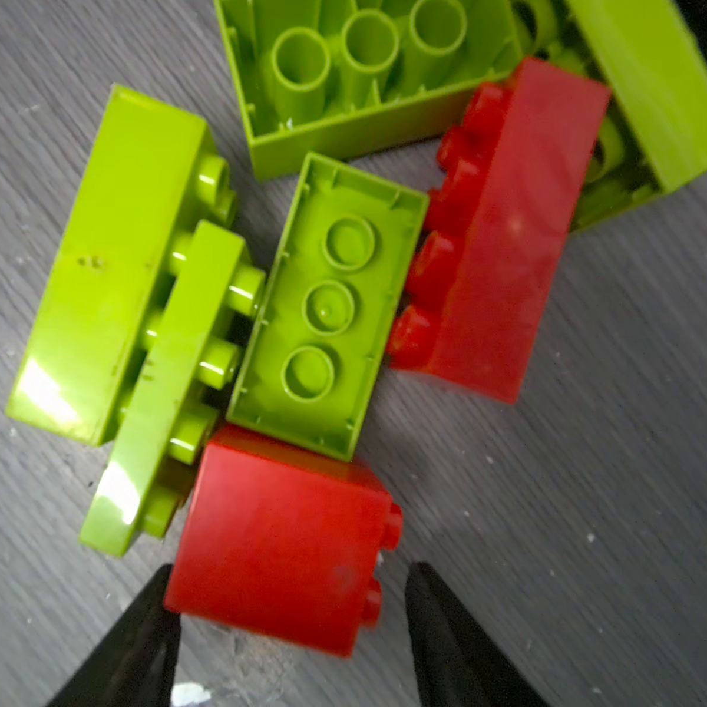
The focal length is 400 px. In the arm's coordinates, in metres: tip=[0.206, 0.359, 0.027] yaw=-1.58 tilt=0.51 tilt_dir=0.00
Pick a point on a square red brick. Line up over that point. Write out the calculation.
Square red brick: at (283, 539)
Spot straight below the gripper: (294, 582)
Gap right in the picture ≈ -0.002 m
Gap up in the picture ≈ 0.016 m
Picture right, in the arm's axes = (cos(yaw), sin(yaw)) = (cos(-1.58), sin(-1.58)) = (-0.009, -1.000)
Picture up, in the arm's axes = (-sin(yaw), cos(yaw)) = (1.000, -0.009)
Move = gap right × picture right + gap up × picture up = -0.002 × (-0.009, -1.000) + 0.016 × (1.000, -0.009) = (0.016, 0.002) m
Target = tip + move = (0.206, 0.359) + (0.016, 0.002) = (0.222, 0.361) m
Length of the move = √(0.016² + 0.002²) = 0.016 m
Lined up to begin with (within 0.02 m)? 0.016 < 0.02, so yes
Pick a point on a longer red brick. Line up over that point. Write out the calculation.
Longer red brick: at (496, 245)
Spot straight below the gripper: (294, 582)
Gap right in the picture ≈ 0.041 m
Gap up in the picture ≈ 0.070 m
Picture right, in the arm's axes = (cos(yaw), sin(yaw)) = (cos(-1.58), sin(-1.58)) = (-0.009, -1.000)
Picture up, in the arm's axes = (-sin(yaw), cos(yaw)) = (1.000, -0.009)
Move = gap right × picture right + gap up × picture up = 0.041 × (-0.009, -1.000) + 0.070 × (1.000, -0.009) = (0.070, -0.042) m
Target = tip + move = (0.206, 0.359) + (0.070, -0.042) = (0.276, 0.317) m
Length of the move = √(0.070² + (-0.042)²) = 0.082 m
Lined up to begin with (within 0.02 m)? 0.082 ≥ 0.02, so no
